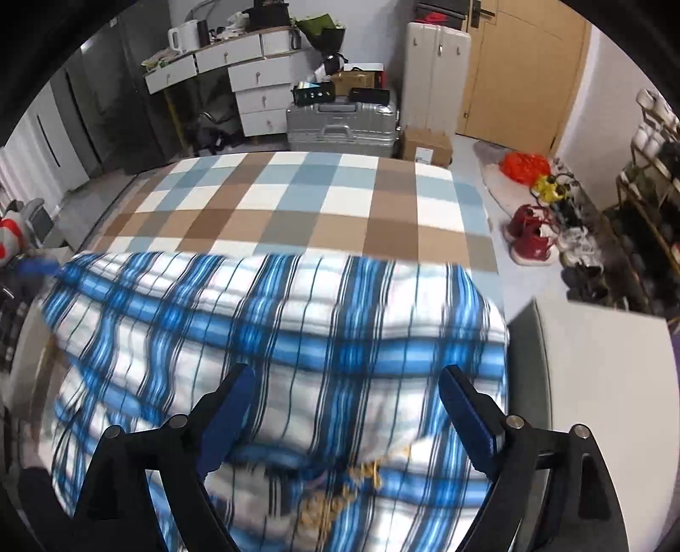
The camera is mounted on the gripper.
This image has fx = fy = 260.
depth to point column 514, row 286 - 79 centimetres
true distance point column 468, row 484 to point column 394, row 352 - 14 centimetres
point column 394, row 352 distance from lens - 20 centimetres
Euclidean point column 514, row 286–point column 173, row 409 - 96 centimetres
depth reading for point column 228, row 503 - 15 centimetres
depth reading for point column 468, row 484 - 16 centimetres
